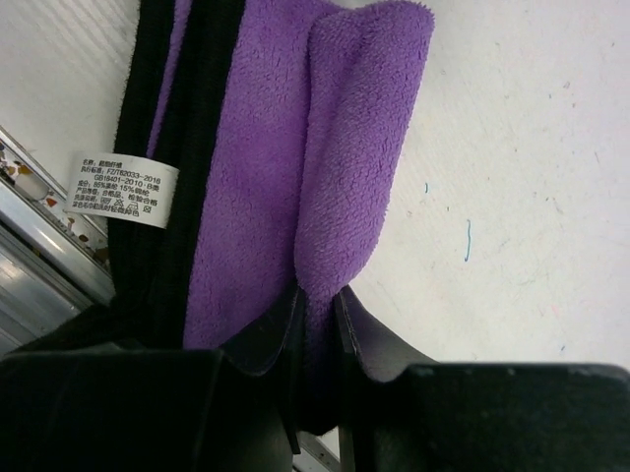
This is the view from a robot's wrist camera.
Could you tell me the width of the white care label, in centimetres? 2.1
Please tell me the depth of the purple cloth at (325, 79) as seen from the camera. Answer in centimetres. 13.8
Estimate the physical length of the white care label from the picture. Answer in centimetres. 3.5
